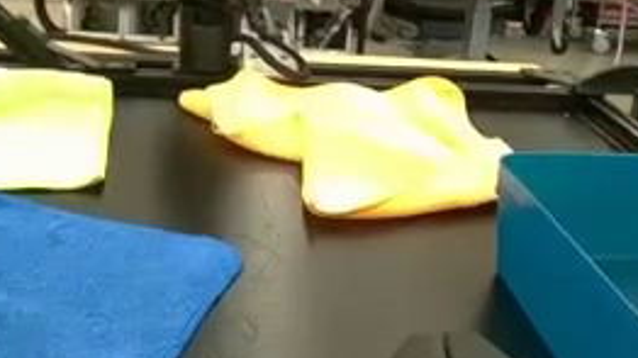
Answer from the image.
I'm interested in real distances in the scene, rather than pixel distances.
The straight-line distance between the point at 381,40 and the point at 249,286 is 247.0 cm.
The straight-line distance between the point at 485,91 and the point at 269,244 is 36.7 cm.
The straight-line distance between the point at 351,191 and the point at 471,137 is 13.1 cm.
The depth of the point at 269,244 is 47.7 cm.
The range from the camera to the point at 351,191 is 51.9 cm.
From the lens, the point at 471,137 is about 60.0 cm away.
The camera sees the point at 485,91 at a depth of 76.4 cm.
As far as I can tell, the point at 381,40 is 282.5 cm from the camera.
